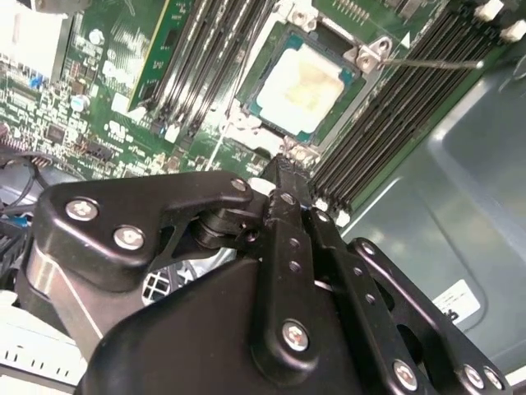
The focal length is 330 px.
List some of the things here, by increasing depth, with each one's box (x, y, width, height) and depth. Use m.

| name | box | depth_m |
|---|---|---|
| black memory slot | [171, 0, 93, 119] | 0.183 |
| black memory slot | [166, 0, 70, 113] | 0.188 |
| black memory slot | [150, 0, 63, 107] | 0.194 |
| black memory slot | [337, 37, 145, 162] | 0.203 |
| black memory slot | [318, 35, 132, 154] | 0.208 |
| black memory slot | [328, 35, 145, 160] | 0.215 |
| green circuit board | [0, 0, 444, 179] | 0.222 |
| black memory slot | [340, 46, 149, 156] | 0.233 |
| black memory slot | [313, 16, 143, 173] | 0.235 |

